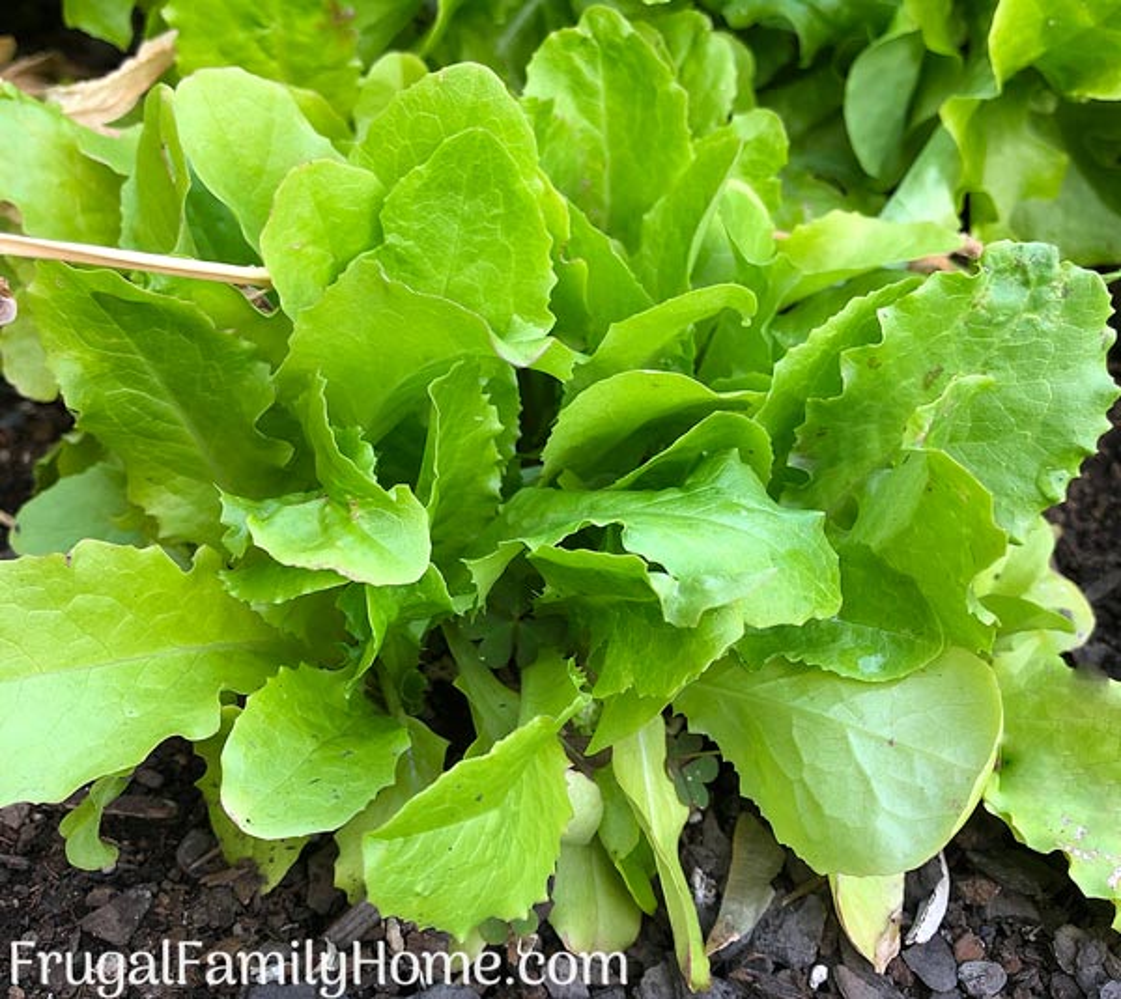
Quick one: depth of the green lettuce leaf seen at [699, 544] in centimetres? Round it. Reply in plain English.
The depth is 48 cm.
Quick one: depth of the dried leaf seen at [746, 884] in centimetres? Round it. Reply in plain English.
The depth is 56 cm.
What does the green lettuce leaf seen at [699, 544] measure across in centimetres? Round it. Reply in plain English.
5 cm, roughly.
